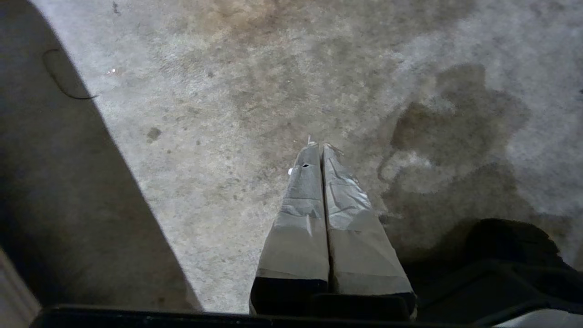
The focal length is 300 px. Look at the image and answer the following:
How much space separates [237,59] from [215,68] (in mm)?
36

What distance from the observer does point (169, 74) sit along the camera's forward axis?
460 millimetres

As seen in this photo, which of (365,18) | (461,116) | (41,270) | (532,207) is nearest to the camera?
(365,18)

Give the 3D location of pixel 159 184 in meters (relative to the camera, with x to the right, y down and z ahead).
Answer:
(-0.227, 0.026, 0.509)

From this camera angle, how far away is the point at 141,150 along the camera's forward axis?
0.49 m

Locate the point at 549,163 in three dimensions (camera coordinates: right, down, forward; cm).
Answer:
(41.9, -1.0, 47.7)

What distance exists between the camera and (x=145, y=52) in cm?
45.3

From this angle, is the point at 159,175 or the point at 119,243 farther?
the point at 119,243

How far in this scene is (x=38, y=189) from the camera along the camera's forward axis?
52.4 centimetres

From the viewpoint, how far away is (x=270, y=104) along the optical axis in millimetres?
465

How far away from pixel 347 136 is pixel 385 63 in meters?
0.12

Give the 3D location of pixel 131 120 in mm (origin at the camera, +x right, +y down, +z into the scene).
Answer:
(-261, -81, 482)

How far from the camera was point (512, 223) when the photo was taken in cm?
44.4

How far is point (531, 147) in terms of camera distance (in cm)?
47.1

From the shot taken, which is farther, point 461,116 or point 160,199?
point 160,199

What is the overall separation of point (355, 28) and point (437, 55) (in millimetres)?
129

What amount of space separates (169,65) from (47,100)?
21.6 centimetres

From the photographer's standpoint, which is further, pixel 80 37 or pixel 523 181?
pixel 523 181

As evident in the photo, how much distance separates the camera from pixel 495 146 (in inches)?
18.60

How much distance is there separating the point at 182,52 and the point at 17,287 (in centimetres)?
45.0

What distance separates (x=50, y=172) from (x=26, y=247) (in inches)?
6.56

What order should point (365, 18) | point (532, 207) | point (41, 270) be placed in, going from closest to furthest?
1. point (365, 18)
2. point (532, 207)
3. point (41, 270)

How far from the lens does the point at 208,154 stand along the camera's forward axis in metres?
0.49
